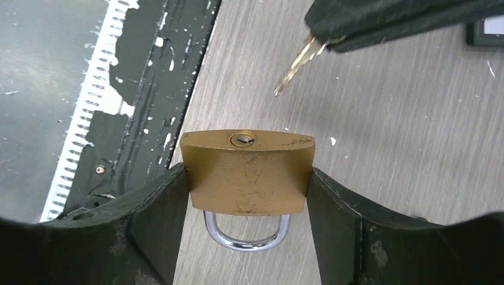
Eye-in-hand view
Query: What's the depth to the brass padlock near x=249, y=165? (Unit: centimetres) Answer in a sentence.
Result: The brass padlock near x=249, y=165 appears at a camera distance of 12.6 centimetres.
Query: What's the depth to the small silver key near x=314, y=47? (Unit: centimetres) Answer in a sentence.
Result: The small silver key near x=314, y=47 appears at a camera distance of 10.0 centimetres.
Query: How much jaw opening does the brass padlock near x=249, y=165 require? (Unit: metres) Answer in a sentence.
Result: The brass padlock near x=249, y=165 is roughly 0.064 metres across.
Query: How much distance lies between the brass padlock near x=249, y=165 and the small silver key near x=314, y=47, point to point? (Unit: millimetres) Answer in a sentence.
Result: From the brass padlock near x=249, y=165 to the small silver key near x=314, y=47 it is 61 millimetres.
